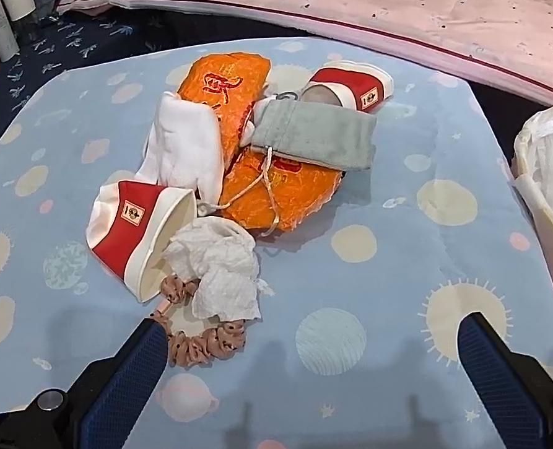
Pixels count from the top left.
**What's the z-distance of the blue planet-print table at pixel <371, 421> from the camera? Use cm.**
20.6 centimeters

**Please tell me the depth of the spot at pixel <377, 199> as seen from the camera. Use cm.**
30.7 centimeters

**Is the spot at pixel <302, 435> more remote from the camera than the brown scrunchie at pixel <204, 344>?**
No

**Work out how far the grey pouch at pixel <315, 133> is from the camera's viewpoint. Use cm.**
29.5 centimeters

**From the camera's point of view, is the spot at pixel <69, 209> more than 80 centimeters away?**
No

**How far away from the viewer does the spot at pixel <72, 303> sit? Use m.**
0.281 meters

